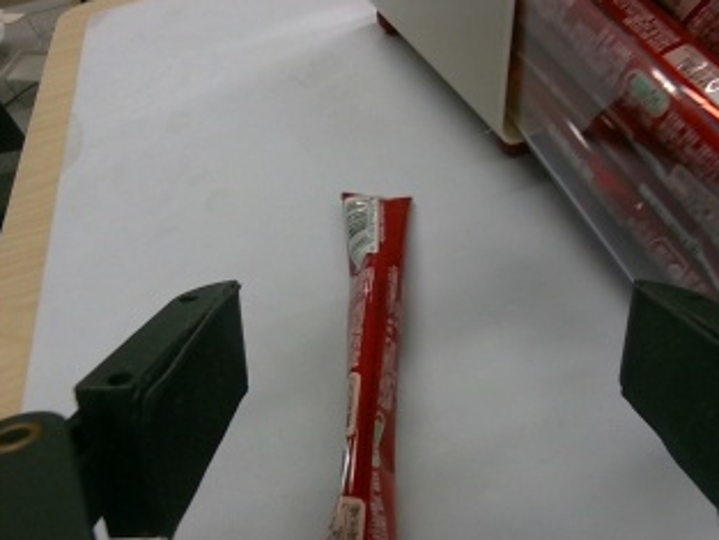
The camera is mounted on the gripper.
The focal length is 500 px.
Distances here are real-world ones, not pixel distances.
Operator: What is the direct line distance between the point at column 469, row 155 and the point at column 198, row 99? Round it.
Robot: About 15 centimetres.
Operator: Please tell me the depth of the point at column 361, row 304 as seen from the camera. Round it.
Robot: About 14 centimetres.
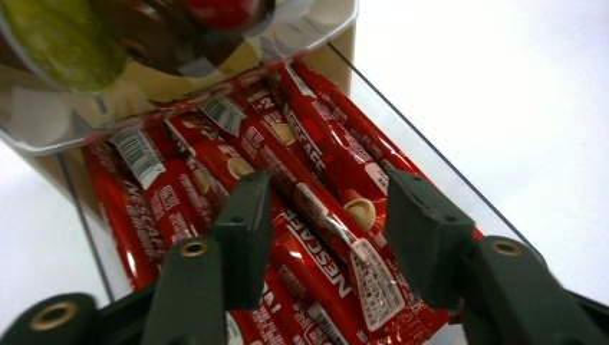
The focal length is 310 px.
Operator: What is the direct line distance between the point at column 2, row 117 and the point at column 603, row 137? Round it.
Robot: About 32 centimetres.
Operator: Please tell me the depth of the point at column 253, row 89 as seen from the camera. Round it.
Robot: About 16 centimetres.
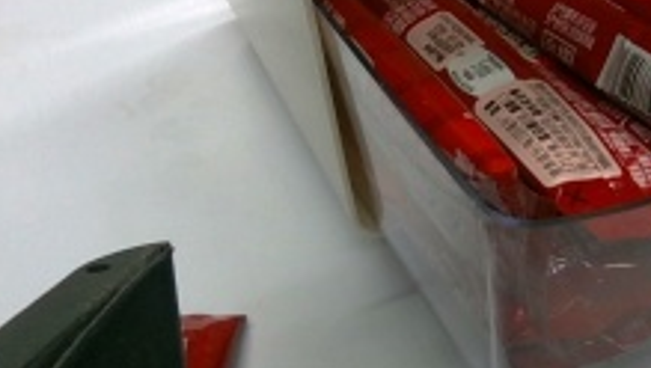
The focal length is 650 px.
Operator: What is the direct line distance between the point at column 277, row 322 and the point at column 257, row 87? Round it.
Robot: About 10 centimetres.
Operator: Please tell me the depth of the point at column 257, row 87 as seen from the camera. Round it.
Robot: About 24 centimetres.
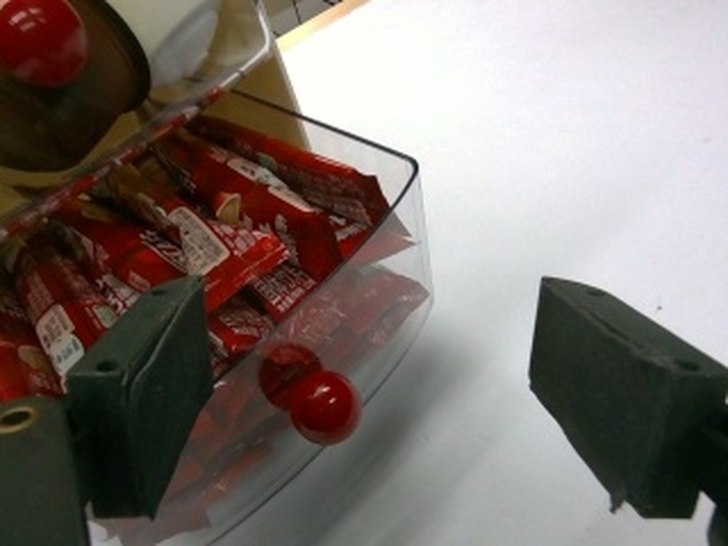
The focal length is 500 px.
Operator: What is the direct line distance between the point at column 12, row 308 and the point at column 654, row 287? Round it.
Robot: About 22 centimetres.
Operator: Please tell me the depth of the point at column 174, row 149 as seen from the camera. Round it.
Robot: About 17 centimetres.
